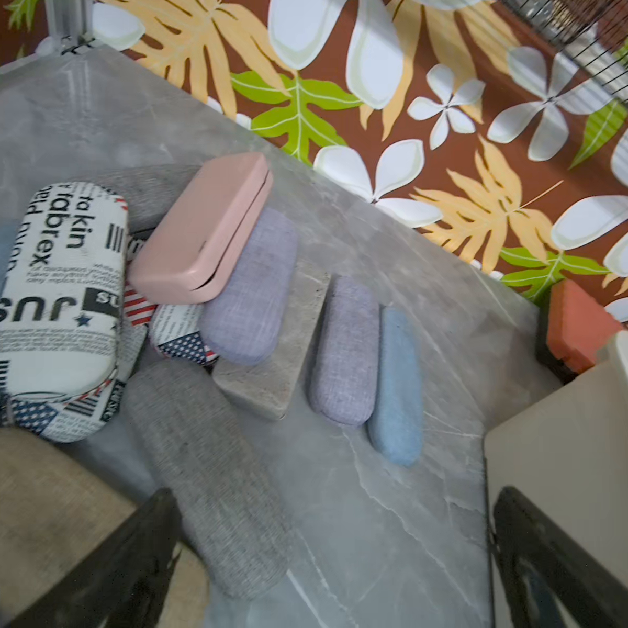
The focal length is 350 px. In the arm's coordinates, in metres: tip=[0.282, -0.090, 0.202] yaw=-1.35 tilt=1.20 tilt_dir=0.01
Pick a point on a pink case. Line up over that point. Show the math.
Pink case: at (182, 267)
Spot straight below the gripper: (205, 565)
Gap right in the image ≈ -0.063 m
Gap up in the image ≈ 0.158 m
Image right, in the arm's axes = (cos(yaw), sin(yaw)) = (cos(-1.35), sin(-1.35)) = (0.219, -0.976)
Image up, in the arm's axes = (-sin(yaw), cos(yaw)) = (0.976, 0.219)
Move = gap right × image right + gap up × image up = -0.063 × (0.219, -0.976) + 0.158 × (0.976, 0.219) = (0.140, 0.096) m
Target = tip + move = (0.282, -0.090) + (0.140, 0.096) = (0.422, 0.006) m
Distance to move = √(0.140² + 0.096²) = 0.170 m
Lined up already (within 0.02 m)? 0.170 ≥ 0.02, so no
